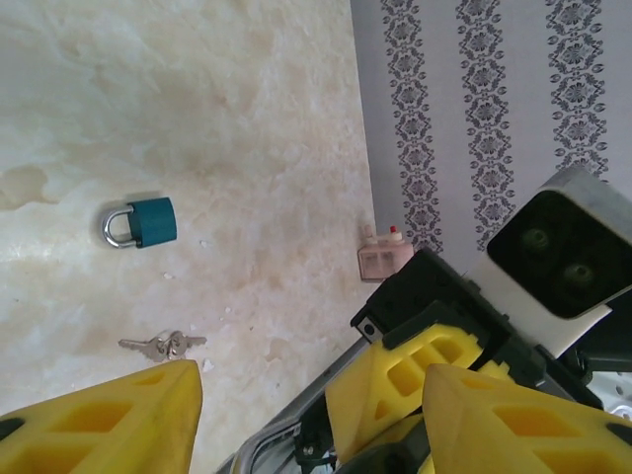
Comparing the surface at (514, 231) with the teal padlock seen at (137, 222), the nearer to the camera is the surface at (514, 231).
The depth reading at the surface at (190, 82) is 0.370 meters.
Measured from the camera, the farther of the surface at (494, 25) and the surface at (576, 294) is the surface at (494, 25).
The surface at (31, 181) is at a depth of 0.250 meters.
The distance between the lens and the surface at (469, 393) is 0.074 meters.
